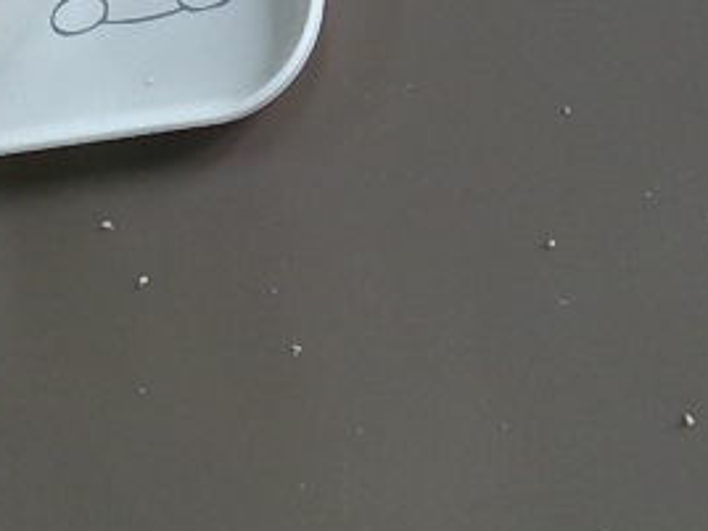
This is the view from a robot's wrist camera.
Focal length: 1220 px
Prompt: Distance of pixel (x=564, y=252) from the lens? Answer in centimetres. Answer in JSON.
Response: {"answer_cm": 31.5}

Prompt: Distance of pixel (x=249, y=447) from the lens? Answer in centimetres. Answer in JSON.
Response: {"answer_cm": 33.8}

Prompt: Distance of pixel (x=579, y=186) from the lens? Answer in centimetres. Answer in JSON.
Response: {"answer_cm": 31.5}

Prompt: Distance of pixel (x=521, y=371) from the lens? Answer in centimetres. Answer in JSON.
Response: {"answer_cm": 31.7}

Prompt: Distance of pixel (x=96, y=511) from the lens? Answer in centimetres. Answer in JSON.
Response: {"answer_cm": 35.0}

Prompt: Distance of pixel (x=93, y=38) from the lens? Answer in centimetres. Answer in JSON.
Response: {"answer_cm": 35.8}

